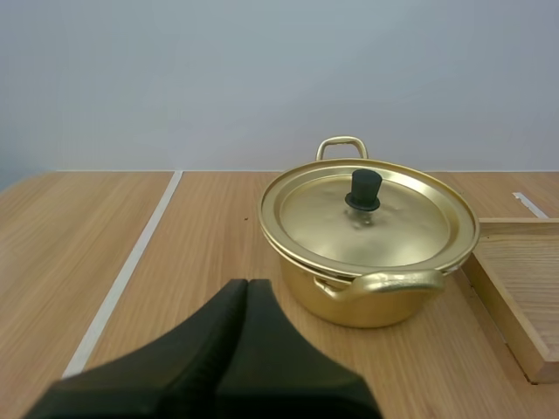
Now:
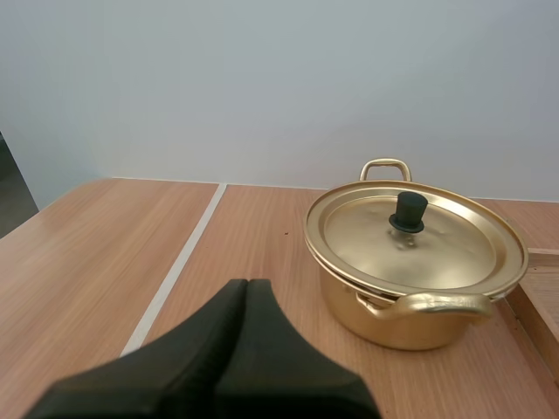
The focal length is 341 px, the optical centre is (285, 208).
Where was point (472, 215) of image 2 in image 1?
[426, 189]
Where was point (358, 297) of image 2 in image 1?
[316, 280]
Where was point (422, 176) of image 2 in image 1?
[380, 152]
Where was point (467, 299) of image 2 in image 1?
[420, 276]
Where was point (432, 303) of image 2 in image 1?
[386, 282]
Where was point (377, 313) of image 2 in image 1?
[335, 295]
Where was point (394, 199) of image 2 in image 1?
[349, 177]
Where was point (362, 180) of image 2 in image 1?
[318, 160]
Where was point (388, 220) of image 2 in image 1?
[344, 199]
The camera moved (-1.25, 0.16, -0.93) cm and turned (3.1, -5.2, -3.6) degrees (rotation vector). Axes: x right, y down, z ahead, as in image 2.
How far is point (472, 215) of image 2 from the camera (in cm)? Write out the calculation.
Same point in image 1: (426, 189)
Lens distortion: small
Without the rotation = (426, 189) rotated by (-3.1, 5.2, 3.6) degrees = (464, 217)
Parallax in x = 464 − 472 = -8 px, too small to triangulate
Estimated depth ≈ 30.1 cm
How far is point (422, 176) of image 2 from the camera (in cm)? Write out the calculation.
Same point in image 1: (380, 152)
Lens distortion: small
Without the rotation = (380, 152) rotated by (-3.1, 5.2, 3.6) degrees = (416, 177)
Parallax in x = 416 − 422 = -6 px, too small to triangulate
Estimated depth ≈ 47.1 cm
